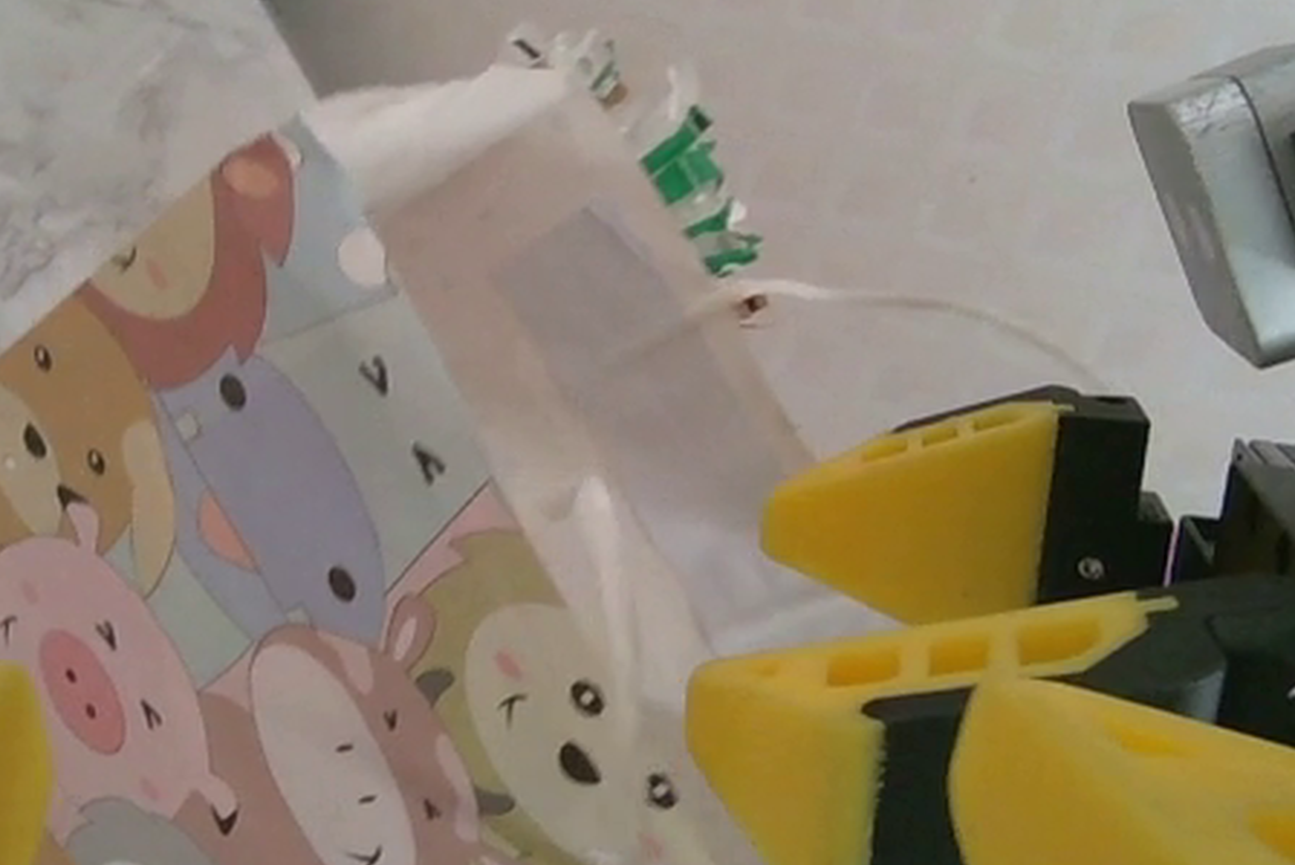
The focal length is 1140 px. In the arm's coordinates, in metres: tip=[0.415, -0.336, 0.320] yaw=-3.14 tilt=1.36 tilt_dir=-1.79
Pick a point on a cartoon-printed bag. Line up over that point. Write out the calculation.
Cartoon-printed bag: at (212, 504)
Going straight down, the gripper lands: below the picture
Gap right in the picture ~ 0.009 m
Gap up in the picture ~ 0.067 m
Picture right, in the arm's axes = (cos(yaw), sin(yaw)) = (cos(-3.14), sin(-3.14)) = (-1.000, -0.002)
Picture up, in the arm's axes = (-sin(yaw), cos(yaw)) = (0.002, -1.000)
Move = gap right * picture right + gap up * picture up = 0.009 * (-1.000, -0.002) + 0.067 * (0.002, -1.000) = (-0.009, -0.067) m
New position = tip + move = (0.415, -0.336) + (-0.009, -0.067) = (0.406, -0.403) m
Distance to move = sqrt((-0.009)**2 + (-0.067)**2) = 0.068 m
Lined up before moving (within 0.02 m)? 0.068 >= 0.02, so no
